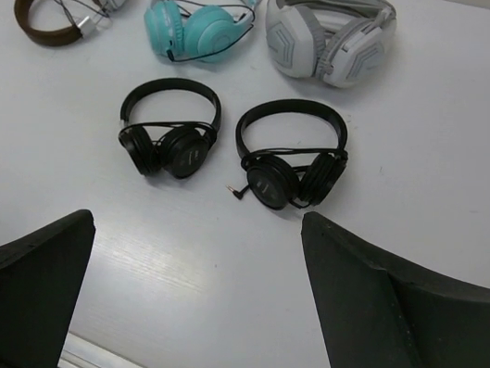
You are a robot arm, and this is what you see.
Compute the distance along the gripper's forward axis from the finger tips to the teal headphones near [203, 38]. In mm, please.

About 413mm

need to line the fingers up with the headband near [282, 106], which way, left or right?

Right

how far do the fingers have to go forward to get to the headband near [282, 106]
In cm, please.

About 33.6cm

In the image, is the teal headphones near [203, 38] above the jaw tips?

Yes

